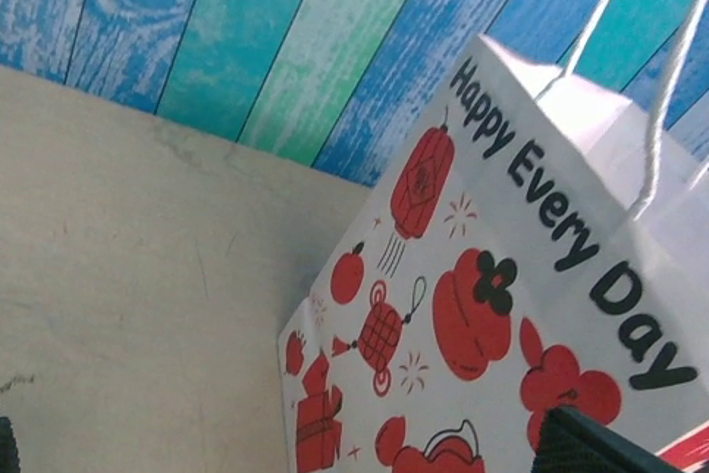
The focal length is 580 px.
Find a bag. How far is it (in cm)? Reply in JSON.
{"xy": [495, 290], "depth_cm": 23.2}
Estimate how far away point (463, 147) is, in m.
0.276
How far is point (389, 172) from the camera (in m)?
0.341
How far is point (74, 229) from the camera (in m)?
0.440
